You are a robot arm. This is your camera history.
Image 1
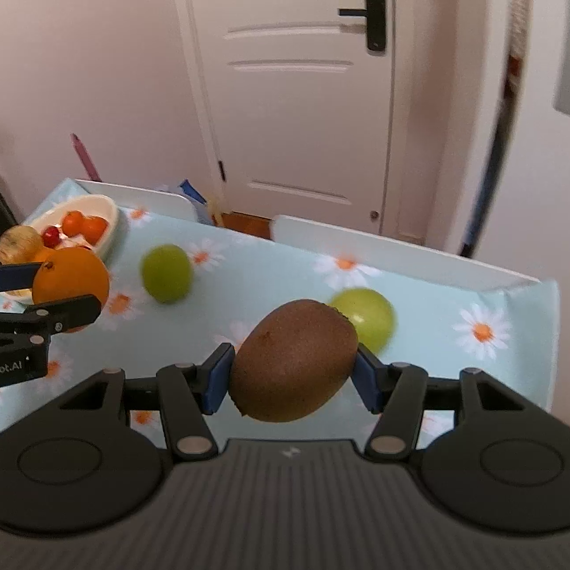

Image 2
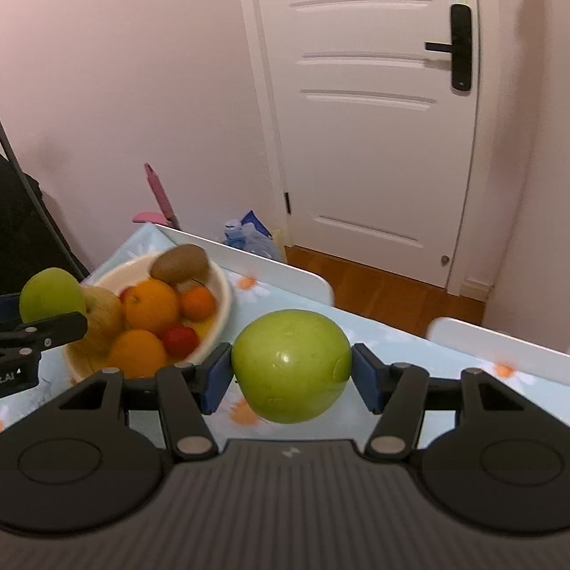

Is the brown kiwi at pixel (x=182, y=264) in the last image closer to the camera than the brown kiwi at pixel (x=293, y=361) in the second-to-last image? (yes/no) No
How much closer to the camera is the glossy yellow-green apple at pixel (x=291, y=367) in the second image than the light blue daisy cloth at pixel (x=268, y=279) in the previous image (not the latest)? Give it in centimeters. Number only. 19.8
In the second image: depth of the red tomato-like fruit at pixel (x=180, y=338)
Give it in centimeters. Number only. 29.2
